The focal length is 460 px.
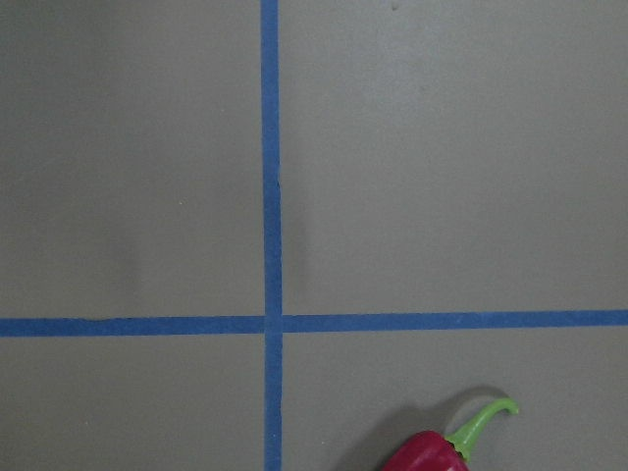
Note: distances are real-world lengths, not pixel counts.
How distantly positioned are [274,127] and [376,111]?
0.199ft

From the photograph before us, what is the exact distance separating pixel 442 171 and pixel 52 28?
9.18 inches

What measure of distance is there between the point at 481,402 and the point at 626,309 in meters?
0.109

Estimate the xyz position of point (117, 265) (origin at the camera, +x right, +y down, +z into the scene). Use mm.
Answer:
(-108, 15, 249)

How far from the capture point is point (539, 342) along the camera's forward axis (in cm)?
27.4

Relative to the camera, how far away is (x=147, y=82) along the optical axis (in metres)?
0.253

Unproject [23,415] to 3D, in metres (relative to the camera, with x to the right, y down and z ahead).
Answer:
(-0.155, 0.095, 0.242)

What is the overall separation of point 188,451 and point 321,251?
0.133m

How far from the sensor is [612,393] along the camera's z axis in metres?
0.279

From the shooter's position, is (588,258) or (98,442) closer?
(98,442)

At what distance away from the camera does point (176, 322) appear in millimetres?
252

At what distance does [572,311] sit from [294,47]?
22.9 centimetres

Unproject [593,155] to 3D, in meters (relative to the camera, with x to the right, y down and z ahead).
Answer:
(0.173, -0.051, 0.281)

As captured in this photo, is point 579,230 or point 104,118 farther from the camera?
point 579,230

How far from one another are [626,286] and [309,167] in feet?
0.687

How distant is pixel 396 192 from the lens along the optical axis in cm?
26.7

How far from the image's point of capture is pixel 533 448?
272 mm

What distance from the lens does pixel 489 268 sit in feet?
0.893

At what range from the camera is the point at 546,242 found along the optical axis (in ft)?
0.907

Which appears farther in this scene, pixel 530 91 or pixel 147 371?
pixel 530 91

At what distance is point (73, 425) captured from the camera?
24.4 centimetres
